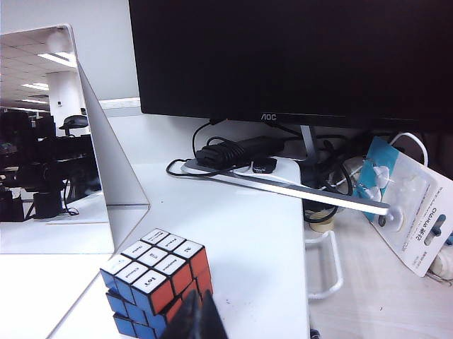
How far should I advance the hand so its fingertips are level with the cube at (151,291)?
0.074 metres or so.

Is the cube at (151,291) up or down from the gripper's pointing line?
Move down.

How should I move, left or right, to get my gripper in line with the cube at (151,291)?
left

